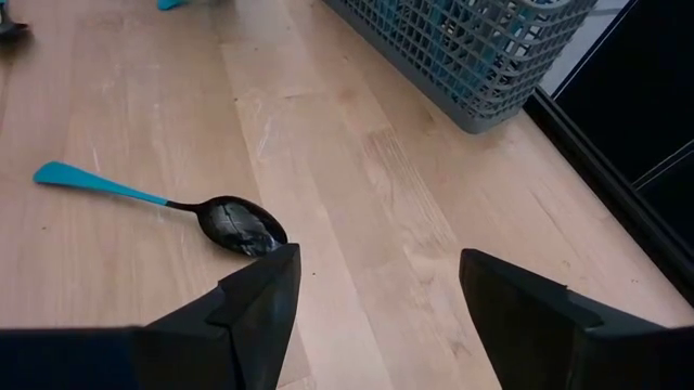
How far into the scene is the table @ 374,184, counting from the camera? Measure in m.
Around 0.303 metres.
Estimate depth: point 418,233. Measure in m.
Around 0.282 metres.
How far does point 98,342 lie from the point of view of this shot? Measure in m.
Around 0.035 metres.
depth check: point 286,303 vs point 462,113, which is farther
Point 462,113.
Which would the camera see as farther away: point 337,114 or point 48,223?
Point 337,114.
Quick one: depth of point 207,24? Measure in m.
Around 0.400 metres.
